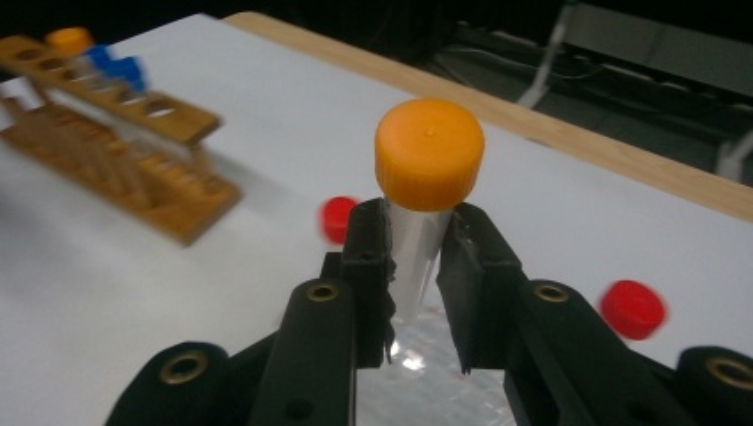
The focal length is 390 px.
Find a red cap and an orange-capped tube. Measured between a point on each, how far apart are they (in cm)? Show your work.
Red cap: at (336, 208), depth ≈ 16.9 cm
Orange-capped tube: at (430, 134), depth ≈ 5.9 cm
Gap in the image plane ≈ 2.7 cm
Depth gap = 16.9 - 5.9 = 11.0 cm
Straight-line distance = √(gap in the image plane² + depth gap²) = √(2.7² + 11.0²) = 11.3 cm
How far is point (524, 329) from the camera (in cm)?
6.8
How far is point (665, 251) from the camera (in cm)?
32.7
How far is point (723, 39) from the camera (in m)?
1.287
